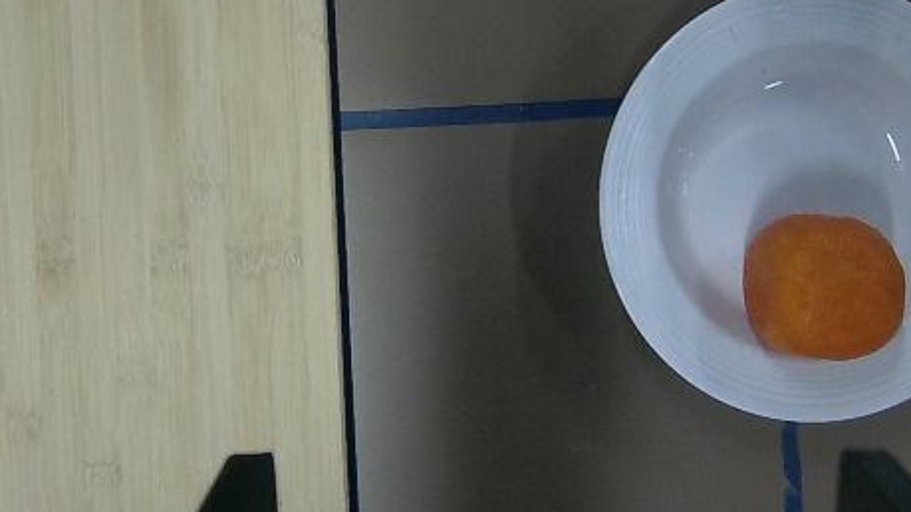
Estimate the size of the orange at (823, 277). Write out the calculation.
True size ≈ 6.8 cm
Endpoints: (823, 215), (823, 358)
Size in pixels = 358 - 215 = 143 px
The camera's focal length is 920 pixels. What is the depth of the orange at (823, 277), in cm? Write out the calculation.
Depth = focal length × true size / size in pixels = 920 × 6.8 / 143 = 43.7 cm
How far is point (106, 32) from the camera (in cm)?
46.7
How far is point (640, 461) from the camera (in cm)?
49.8
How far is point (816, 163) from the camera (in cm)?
49.3
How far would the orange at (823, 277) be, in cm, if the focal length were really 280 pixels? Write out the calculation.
Depth = focal length × true size / size in pixels = 280 × 6.8 / 143 = 13.3 cm
